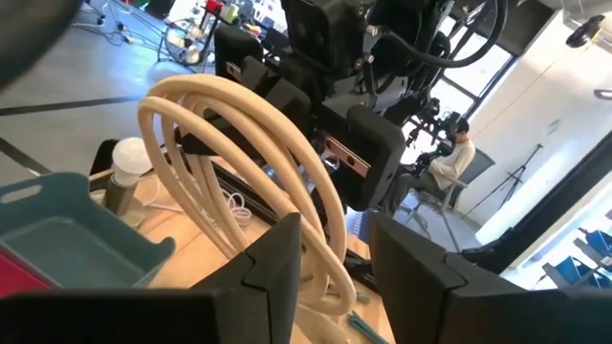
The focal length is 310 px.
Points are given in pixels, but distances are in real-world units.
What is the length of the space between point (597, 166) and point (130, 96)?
303.9cm

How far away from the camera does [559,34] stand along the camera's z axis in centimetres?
347.2

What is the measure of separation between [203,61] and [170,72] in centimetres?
54.8

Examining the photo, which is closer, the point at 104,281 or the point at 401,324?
the point at 401,324

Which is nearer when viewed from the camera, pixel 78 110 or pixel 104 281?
pixel 104 281

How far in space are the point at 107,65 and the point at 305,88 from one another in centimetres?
346.7

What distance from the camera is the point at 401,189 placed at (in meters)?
3.055

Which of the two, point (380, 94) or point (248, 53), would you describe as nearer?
point (248, 53)

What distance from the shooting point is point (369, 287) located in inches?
28.18

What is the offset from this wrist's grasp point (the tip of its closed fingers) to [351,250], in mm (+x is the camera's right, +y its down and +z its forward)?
(100, 173, 676)

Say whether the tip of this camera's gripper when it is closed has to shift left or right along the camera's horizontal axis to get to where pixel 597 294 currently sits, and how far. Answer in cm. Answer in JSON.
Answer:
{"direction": "right", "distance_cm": 2.3}

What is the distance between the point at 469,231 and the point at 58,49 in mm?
4916

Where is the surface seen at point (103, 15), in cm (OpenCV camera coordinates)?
(-251.2, -195.9, 376.6)

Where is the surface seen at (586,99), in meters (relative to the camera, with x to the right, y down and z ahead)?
(3.189, -0.860, 3.509)

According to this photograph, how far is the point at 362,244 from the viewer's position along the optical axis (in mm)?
859

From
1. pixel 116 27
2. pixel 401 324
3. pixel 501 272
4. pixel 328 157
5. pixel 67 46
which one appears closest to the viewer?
pixel 401 324

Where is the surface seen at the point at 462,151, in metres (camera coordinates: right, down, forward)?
(1.432, -0.218, 2.863)

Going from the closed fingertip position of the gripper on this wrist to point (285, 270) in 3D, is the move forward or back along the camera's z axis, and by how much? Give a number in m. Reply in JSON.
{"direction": "back", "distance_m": 0.034}

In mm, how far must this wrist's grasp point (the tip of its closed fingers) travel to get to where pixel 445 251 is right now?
42

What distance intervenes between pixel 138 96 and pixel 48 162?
129.1cm

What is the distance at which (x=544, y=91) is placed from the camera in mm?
3621

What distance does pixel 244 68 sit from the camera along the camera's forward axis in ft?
0.716

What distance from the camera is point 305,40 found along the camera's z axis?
0.665ft

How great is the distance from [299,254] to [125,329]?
0.208 ft

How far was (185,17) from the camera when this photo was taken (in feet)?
13.503

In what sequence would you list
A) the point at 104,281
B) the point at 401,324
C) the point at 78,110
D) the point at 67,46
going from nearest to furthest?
the point at 401,324 < the point at 104,281 < the point at 78,110 < the point at 67,46

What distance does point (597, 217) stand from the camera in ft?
11.643
